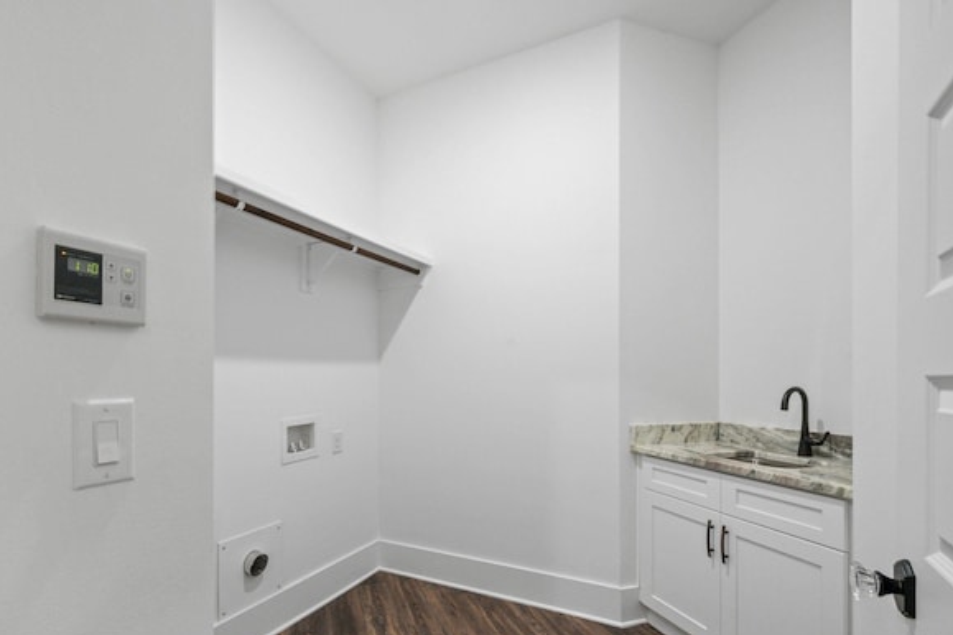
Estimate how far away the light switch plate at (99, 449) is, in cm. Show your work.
Opposite edges: (103, 399), (103, 485)
Real size ≈ 12.7 cm
Size in the image = 485 − 399 = 86 px
Focal length ≈ 500 px
Distance = focal length × real size / size in the image = 500 × 12.7 / 86 = 73.8 cm
